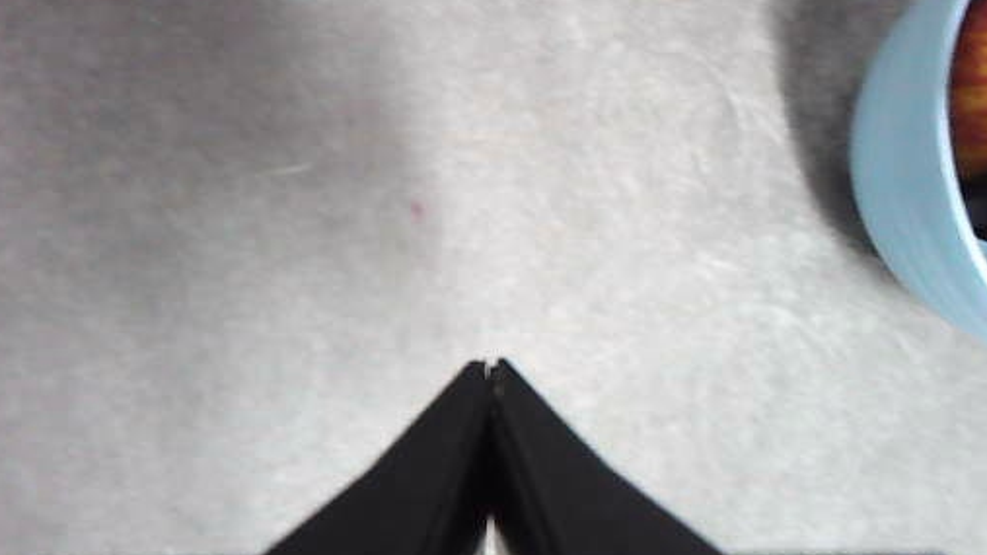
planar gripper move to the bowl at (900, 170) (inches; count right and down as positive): [4.0, -0.2]
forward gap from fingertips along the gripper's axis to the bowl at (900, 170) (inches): 3.6
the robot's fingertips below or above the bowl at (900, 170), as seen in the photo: below
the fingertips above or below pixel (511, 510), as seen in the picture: above
